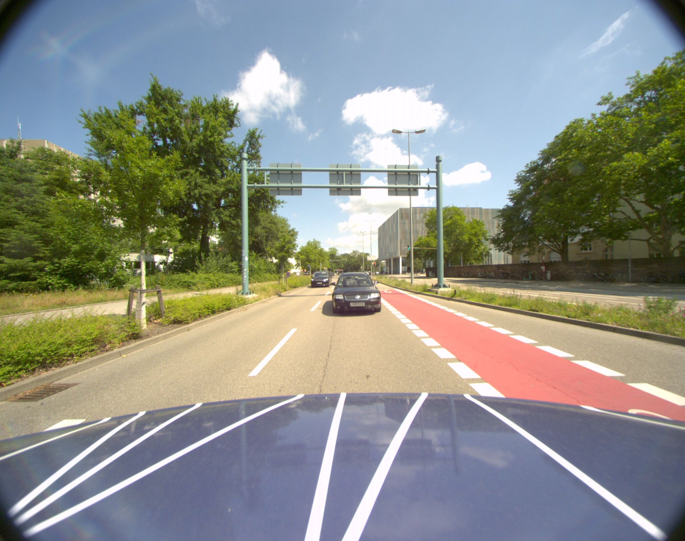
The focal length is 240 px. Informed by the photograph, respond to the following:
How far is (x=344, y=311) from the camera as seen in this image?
7.95m

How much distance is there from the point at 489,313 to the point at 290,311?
7484 mm

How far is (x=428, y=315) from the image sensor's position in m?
8.38

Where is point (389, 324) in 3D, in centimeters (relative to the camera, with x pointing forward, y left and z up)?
(727, -137, -154)

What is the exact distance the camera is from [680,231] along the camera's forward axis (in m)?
22.4

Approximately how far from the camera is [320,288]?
2301 centimetres

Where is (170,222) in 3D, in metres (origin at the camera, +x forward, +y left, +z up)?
(6.86, 4.95, 1.45)

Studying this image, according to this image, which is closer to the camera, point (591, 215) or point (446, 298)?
point (446, 298)

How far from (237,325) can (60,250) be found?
12.6 metres

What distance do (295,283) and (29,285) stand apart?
14.7 meters

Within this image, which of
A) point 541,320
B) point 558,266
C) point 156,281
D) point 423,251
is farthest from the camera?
point 423,251

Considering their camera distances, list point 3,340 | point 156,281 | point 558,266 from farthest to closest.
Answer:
point 558,266 → point 156,281 → point 3,340

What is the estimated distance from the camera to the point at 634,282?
22027 millimetres

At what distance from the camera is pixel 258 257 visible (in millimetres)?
35851

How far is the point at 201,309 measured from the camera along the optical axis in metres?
8.16

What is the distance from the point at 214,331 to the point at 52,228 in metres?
13.7

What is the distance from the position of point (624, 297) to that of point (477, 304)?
504 inches

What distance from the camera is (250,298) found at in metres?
12.5

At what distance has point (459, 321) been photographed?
23.5 ft

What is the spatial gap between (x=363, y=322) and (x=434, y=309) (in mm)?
3385

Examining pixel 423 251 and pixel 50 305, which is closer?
pixel 50 305

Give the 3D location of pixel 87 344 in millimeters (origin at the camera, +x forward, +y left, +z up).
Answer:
(4426, 4715, -1318)

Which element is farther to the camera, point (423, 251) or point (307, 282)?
point (423, 251)
